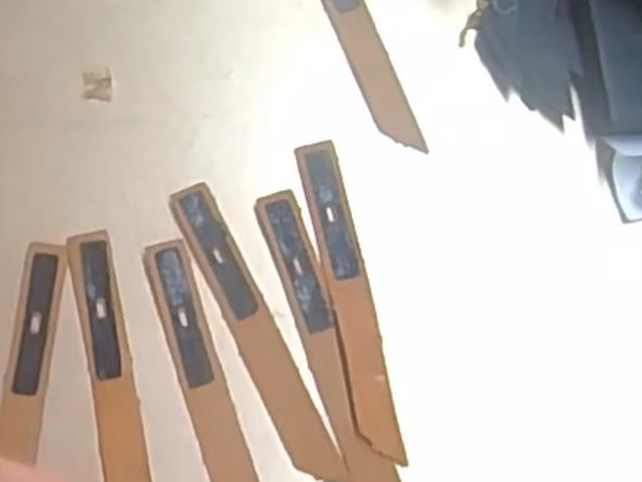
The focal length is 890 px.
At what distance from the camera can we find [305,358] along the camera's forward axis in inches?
13.60

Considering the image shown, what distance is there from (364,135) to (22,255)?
0.481 ft

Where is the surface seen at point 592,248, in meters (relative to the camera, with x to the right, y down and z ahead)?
(0.109, 0.002, 0.368)

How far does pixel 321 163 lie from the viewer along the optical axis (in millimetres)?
361

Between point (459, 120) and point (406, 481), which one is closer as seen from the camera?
point (406, 481)

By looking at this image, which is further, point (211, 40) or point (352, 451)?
point (211, 40)

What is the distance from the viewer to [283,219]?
35.4 cm

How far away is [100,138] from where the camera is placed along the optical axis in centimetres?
36.0

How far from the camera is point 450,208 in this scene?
0.366 m

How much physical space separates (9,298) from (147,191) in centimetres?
6.8

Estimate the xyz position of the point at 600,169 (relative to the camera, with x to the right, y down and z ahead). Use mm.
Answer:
(113, -30, 369)

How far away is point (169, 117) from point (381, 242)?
0.333 ft

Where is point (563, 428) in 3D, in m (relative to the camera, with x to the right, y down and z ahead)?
(0.091, 0.070, 0.351)

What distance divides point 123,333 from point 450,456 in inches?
5.16

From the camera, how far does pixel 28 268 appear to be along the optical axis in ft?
1.134

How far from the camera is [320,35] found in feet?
1.236

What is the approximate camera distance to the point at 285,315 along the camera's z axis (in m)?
0.349

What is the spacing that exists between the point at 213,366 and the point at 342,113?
4.57 inches

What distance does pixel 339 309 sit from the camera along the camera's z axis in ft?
1.145

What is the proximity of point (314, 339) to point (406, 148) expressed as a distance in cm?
8.7
